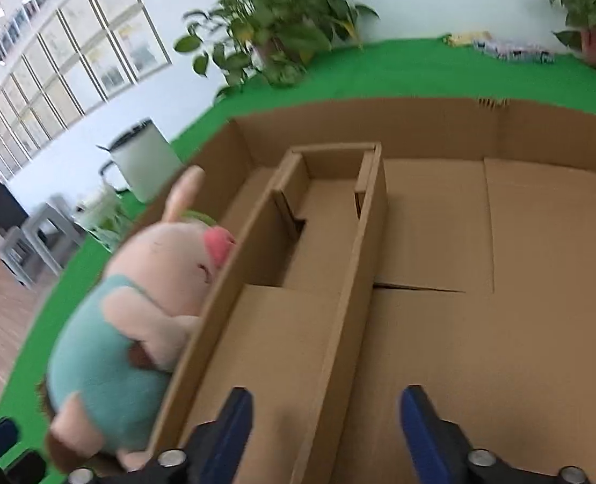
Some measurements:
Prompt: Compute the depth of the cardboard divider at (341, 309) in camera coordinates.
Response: 0.15 meters

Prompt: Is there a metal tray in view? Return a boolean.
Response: false

